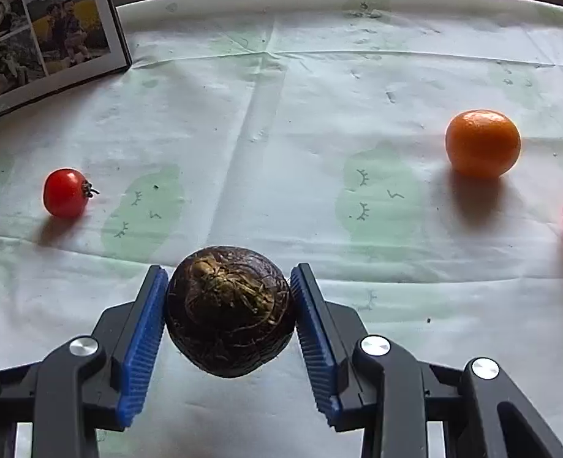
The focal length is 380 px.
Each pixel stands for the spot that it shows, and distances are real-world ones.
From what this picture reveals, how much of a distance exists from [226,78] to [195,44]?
0.248 ft

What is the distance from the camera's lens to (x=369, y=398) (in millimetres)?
71

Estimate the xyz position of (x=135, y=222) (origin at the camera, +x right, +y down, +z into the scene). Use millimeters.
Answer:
(-76, -2, 188)

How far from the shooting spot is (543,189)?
16.9 centimetres

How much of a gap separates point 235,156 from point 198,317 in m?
0.124

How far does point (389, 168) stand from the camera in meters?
0.191

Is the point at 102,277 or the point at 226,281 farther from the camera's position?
the point at 102,277

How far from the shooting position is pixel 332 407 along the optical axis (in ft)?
0.231

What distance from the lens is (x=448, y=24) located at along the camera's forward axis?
27.8 centimetres

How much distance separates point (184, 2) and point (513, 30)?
0.331 metres

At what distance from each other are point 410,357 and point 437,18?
1.050 ft

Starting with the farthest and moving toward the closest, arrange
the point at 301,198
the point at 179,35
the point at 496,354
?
the point at 179,35 → the point at 301,198 → the point at 496,354

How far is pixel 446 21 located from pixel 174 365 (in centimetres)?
33.8

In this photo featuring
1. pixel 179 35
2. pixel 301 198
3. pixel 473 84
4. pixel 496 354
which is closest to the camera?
pixel 496 354

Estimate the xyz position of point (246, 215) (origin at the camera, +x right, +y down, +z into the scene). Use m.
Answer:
(-0.017, -0.007, 0.183)

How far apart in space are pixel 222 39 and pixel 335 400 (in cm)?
30.7

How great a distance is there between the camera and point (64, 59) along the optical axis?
0.902 ft

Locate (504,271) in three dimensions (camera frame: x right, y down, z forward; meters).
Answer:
(0.100, 0.022, 0.147)

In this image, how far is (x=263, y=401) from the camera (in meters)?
0.130

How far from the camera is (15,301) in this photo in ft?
0.534

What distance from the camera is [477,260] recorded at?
153mm

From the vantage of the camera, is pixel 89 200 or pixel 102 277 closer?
pixel 102 277

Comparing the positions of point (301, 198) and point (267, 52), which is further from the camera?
point (267, 52)
